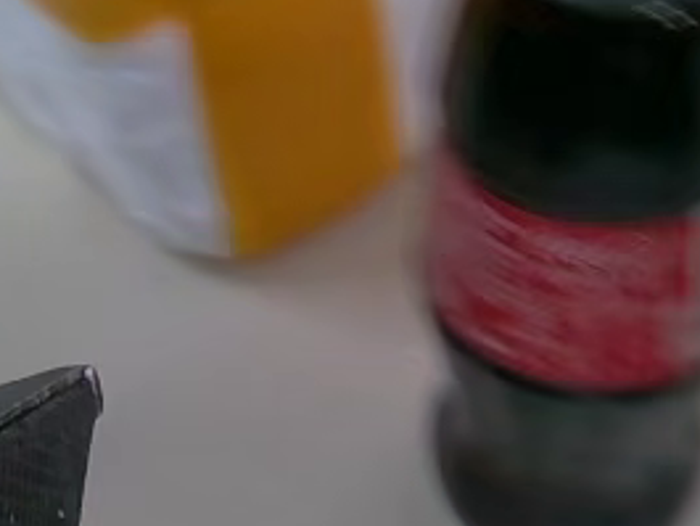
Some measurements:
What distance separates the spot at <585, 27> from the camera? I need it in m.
0.129
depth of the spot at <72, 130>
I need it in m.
0.262
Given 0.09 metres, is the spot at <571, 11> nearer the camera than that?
no
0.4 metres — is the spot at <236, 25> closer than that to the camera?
yes
